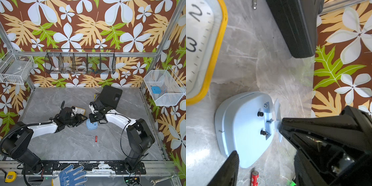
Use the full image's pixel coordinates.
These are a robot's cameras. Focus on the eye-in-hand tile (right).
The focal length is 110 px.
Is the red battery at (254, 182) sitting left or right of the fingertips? Left.
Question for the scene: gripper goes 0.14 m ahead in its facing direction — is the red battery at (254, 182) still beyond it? No
